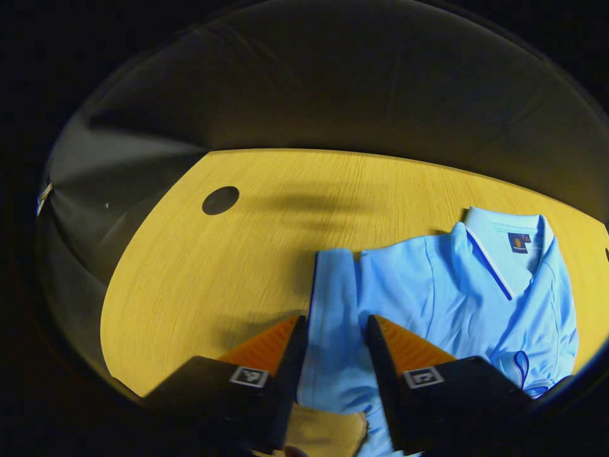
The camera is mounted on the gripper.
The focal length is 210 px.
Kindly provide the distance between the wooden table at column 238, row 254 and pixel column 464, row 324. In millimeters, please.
Just about 218 mm.
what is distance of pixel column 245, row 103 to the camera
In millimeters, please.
About 205 mm.
